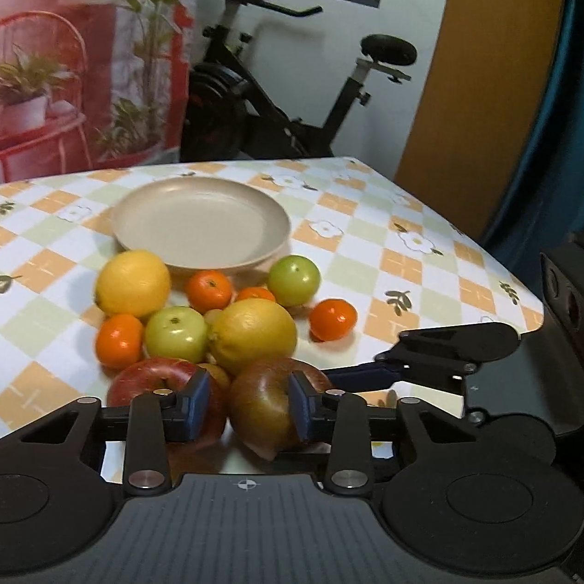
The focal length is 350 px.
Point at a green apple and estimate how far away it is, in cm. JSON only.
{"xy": [176, 333], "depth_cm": 22.9}
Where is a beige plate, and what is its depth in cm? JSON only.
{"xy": [199, 222], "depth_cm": 39.6}
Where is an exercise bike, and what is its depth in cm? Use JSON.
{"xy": [220, 128], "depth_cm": 134.4}
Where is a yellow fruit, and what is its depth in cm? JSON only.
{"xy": [133, 285], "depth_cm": 24.5}
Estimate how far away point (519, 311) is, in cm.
36.3
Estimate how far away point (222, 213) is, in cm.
41.7
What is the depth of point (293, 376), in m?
0.140
